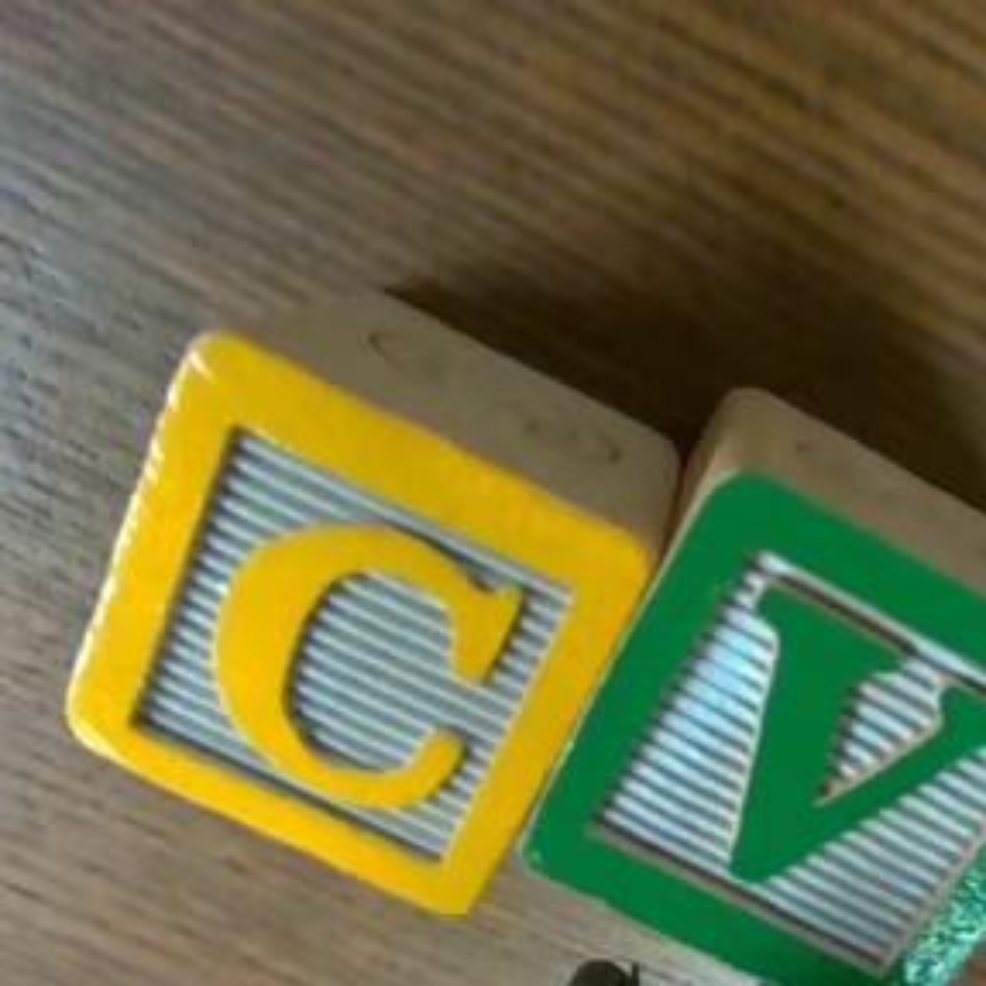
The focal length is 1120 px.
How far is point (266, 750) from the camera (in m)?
0.07
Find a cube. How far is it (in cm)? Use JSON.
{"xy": [396, 534], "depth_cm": 6.7}
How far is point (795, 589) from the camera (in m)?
0.07
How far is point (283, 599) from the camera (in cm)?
6.9
